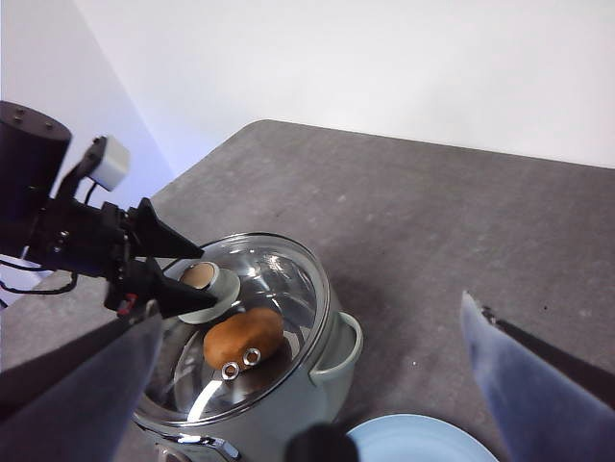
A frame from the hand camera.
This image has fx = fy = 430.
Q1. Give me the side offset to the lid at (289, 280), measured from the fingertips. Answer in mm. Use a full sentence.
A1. To line the gripper up with the lid at (289, 280), it needs to move 30 mm left.

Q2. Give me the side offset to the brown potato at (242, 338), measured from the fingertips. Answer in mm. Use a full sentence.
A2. To line the gripper up with the brown potato at (242, 338), it needs to move 78 mm left.

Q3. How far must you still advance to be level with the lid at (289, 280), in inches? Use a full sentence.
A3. The forward offset of the lid at (289, 280) from the gripper's fingertips along the tool axis is 14.1 in.

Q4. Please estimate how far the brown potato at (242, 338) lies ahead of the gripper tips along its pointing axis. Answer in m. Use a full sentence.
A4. To be level with the brown potato at (242, 338), the gripper must still advance 0.282 m.

